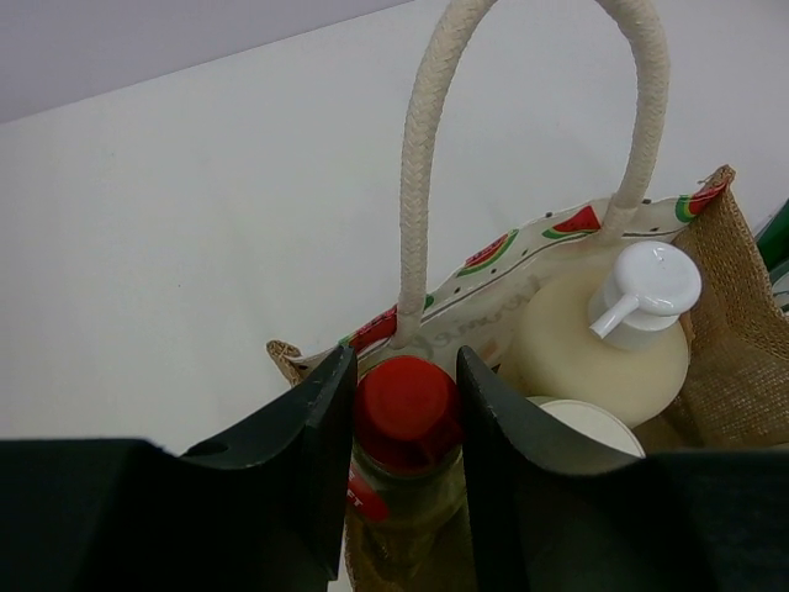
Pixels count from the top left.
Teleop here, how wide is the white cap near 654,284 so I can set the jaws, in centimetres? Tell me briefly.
Just about 2.7 cm.
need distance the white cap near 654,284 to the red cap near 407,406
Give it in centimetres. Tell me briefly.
Looks like 10.6 cm.
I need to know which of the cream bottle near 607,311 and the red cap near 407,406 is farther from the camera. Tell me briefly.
Looks like the cream bottle.
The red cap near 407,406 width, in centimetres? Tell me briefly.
The red cap near 407,406: about 2.7 cm.
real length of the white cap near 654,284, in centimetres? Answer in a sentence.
That's around 4.3 cm.
